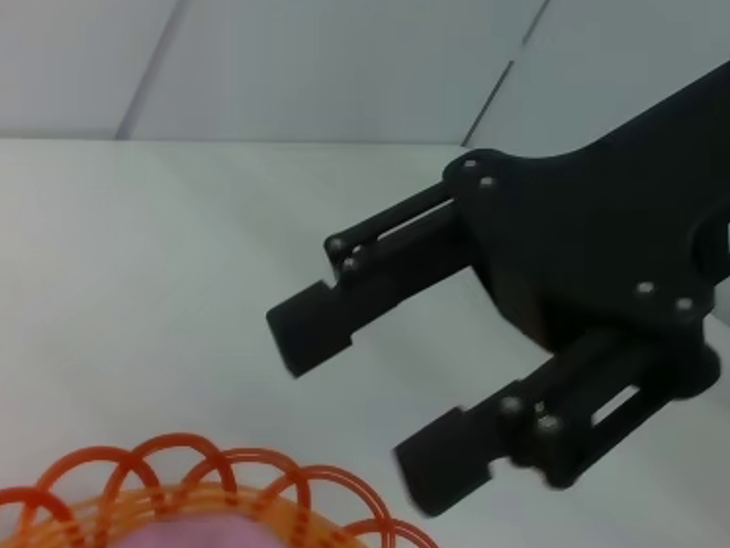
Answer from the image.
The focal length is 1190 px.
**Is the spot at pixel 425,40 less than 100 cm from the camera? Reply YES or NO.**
YES.

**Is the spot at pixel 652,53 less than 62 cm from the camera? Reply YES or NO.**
NO.

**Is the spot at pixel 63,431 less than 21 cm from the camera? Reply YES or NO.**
NO.

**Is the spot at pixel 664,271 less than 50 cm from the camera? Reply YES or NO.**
YES.

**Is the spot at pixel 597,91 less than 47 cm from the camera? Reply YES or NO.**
NO.

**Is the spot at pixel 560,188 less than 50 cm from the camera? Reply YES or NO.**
YES.

